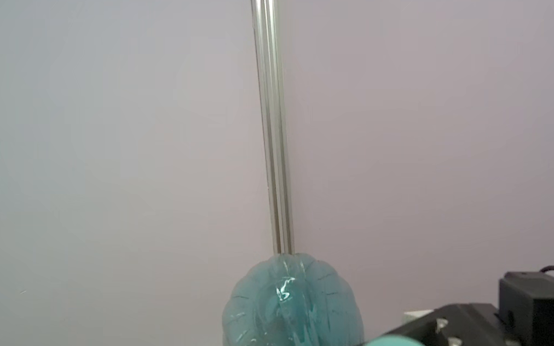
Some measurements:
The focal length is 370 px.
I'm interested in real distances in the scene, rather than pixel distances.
straight-line distance the spot at x=338, y=164 to the spot at x=510, y=99:
26.0 centimetres.
straight-line distance the spot at x=358, y=39 to the spot at x=448, y=126:
17.6 centimetres.
straight-line distance the spot at x=394, y=275 to the spot at x=425, y=1:
36.4 centimetres.
estimated depth of the spot at x=425, y=1:
47.0 centimetres.
the spot at x=338, y=164 depth estimate:
59.2 centimetres.
depth at the spot at x=510, y=99:
41.6 centimetres.
farther from lens, the spot at x=24, y=318 or the spot at x=394, y=275:
The spot at x=394, y=275.
